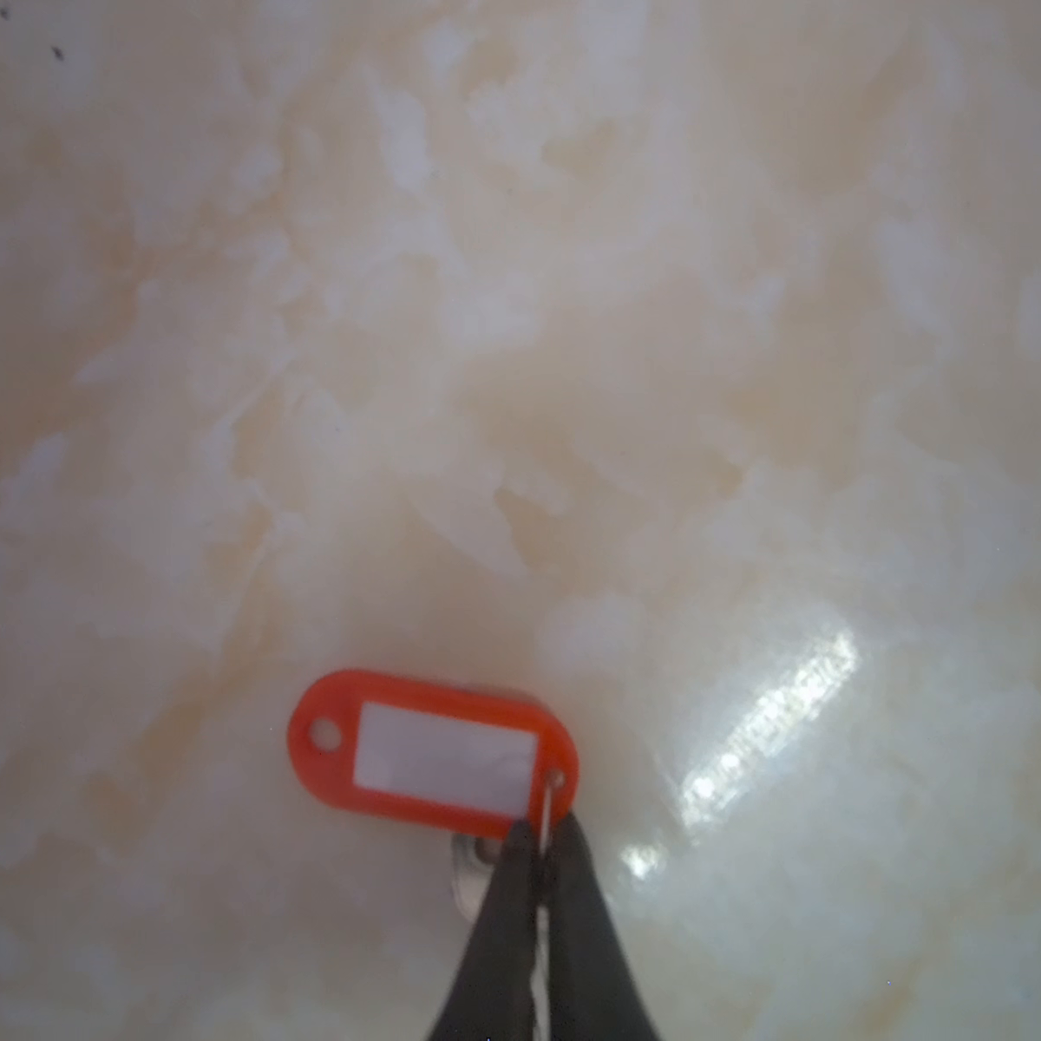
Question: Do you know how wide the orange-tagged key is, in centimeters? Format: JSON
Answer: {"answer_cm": 2.2}

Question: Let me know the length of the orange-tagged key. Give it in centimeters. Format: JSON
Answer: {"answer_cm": 5.0}

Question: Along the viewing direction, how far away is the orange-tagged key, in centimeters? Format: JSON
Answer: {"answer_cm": 9.8}

